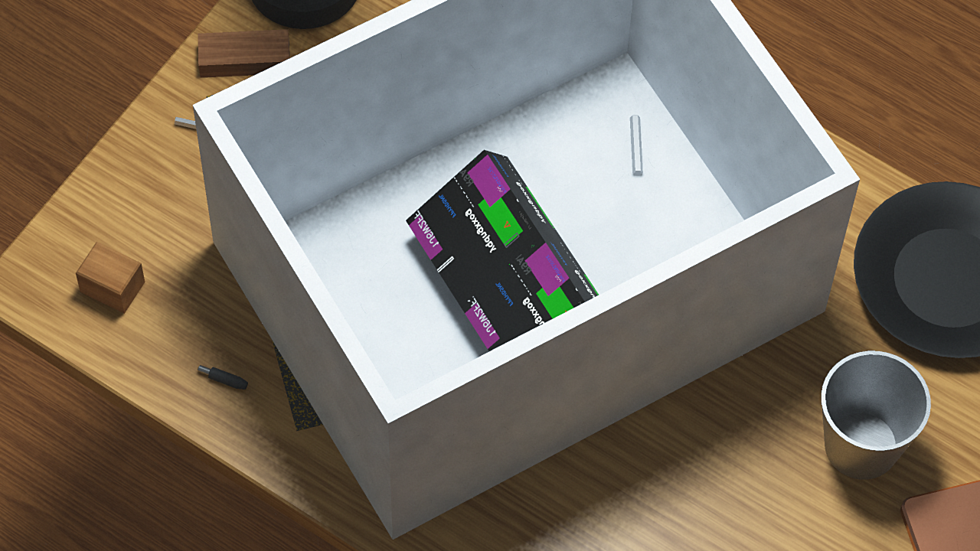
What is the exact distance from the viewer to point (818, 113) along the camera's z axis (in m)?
3.229

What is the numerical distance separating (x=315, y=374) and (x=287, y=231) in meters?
0.148

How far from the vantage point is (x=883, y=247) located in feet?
7.756

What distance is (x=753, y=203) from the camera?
234.2 cm

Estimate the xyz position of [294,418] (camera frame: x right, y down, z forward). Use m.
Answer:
(-0.155, 0.114, 2.297)

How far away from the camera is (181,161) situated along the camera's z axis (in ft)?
7.882

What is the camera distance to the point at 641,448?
229.1cm

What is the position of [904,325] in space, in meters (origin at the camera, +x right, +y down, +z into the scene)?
(0.332, 0.040, 2.329)

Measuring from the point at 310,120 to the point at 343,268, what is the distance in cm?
15.2

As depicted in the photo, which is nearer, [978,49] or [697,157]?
[697,157]

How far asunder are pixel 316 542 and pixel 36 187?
1.712 feet

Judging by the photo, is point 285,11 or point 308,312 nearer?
point 308,312

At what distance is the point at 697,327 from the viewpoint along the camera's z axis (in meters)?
2.225

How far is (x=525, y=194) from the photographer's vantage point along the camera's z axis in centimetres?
231.6

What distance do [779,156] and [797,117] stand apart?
0.071 meters

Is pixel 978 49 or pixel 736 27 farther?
pixel 978 49

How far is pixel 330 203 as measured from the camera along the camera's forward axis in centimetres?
238.3

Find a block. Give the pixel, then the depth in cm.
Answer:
(110,277), 231.2 cm
